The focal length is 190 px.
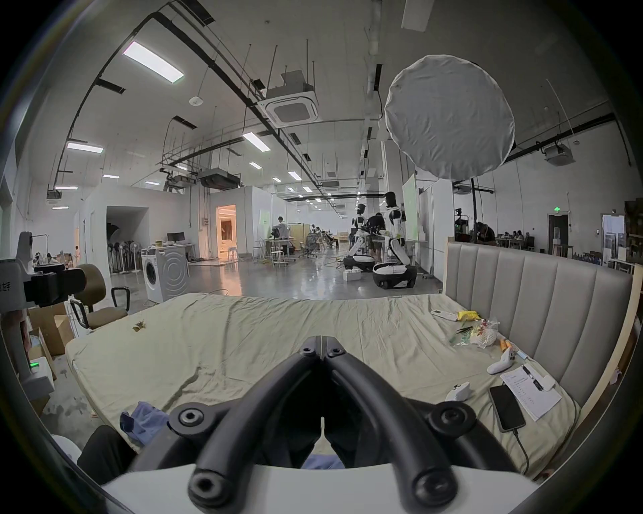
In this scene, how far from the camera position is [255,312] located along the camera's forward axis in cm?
98.9

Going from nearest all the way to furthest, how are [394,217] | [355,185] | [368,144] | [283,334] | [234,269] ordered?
[283,334] < [394,217] < [234,269] < [368,144] < [355,185]

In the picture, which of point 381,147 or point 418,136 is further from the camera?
point 381,147

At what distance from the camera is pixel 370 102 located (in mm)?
3864

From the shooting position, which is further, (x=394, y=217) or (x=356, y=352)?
(x=394, y=217)

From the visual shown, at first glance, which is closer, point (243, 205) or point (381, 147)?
point (381, 147)

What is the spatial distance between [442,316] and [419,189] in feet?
13.342

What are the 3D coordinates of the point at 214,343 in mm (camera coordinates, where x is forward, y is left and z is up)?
(637, 434, -350)

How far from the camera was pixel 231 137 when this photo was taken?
19.079 feet

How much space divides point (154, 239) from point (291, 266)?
17.285 feet

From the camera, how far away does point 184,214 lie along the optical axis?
260.92 inches

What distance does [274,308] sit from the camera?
1.068 m

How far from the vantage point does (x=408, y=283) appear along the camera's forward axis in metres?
2.807

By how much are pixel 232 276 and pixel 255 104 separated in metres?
3.942

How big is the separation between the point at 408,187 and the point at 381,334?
4.256 metres

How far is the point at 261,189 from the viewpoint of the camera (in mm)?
7806

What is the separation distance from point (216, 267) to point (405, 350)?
20.393 ft

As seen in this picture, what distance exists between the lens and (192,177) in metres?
6.365

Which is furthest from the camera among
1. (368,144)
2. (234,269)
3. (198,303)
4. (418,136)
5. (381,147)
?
(368,144)

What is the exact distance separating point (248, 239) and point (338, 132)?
5.613m

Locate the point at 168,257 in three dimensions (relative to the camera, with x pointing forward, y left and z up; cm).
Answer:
(219.1, 223.6, 0.0)

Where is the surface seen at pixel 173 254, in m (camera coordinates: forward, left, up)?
(2.283, 2.206, 0.040)

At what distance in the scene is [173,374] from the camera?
1.347 ft
